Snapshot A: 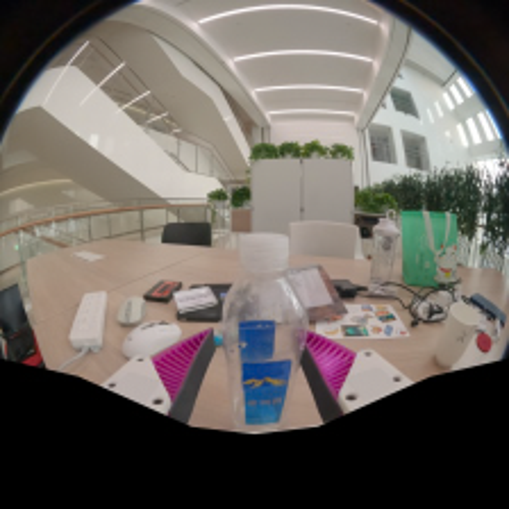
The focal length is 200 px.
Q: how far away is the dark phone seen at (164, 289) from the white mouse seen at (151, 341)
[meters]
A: 0.255 m
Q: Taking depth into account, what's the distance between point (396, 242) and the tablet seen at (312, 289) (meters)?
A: 0.321 m
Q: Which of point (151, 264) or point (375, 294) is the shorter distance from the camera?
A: point (375, 294)
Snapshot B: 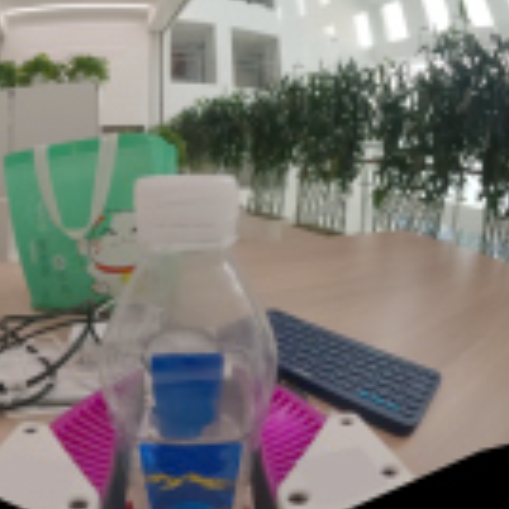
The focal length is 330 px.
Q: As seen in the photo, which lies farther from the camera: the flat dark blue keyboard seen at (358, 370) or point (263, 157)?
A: point (263, 157)
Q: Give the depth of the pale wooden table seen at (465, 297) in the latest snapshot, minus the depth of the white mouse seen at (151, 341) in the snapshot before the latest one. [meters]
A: 0.294 m
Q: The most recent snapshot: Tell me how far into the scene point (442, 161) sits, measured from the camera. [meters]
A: 2.047 m
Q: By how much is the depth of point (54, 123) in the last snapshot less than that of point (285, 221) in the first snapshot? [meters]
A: 0.713 m
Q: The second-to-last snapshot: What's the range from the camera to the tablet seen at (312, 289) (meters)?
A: 0.482 m
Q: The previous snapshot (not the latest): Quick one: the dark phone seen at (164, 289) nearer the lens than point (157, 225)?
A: yes
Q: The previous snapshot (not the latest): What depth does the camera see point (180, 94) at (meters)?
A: 3.610 m
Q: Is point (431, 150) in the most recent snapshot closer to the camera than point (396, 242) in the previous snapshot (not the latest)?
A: no
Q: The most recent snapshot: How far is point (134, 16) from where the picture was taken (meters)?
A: 6.427 m
